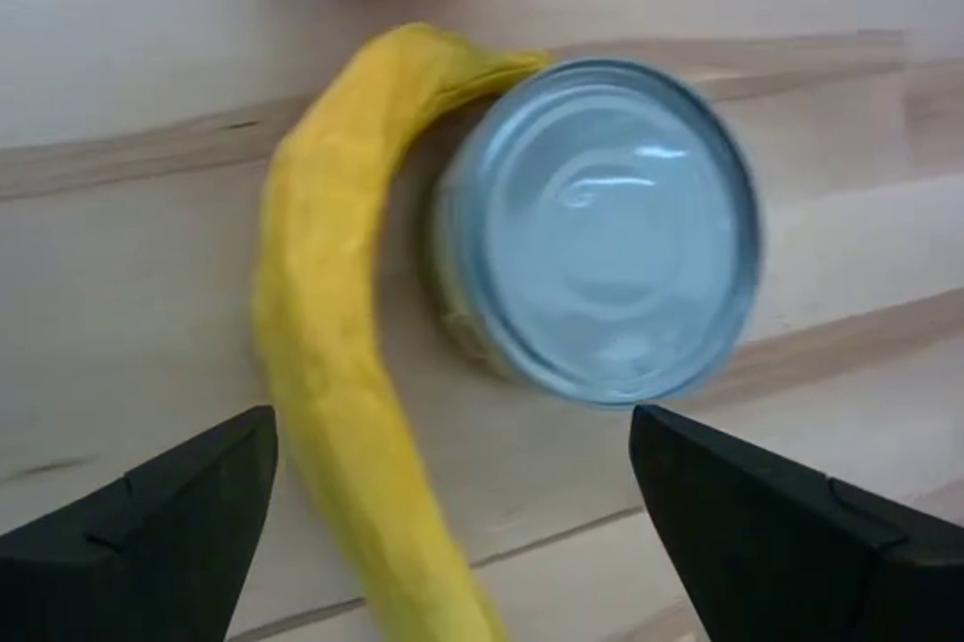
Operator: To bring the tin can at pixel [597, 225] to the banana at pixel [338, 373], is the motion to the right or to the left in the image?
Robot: Left.
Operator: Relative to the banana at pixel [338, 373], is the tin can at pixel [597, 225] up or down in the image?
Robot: Up.
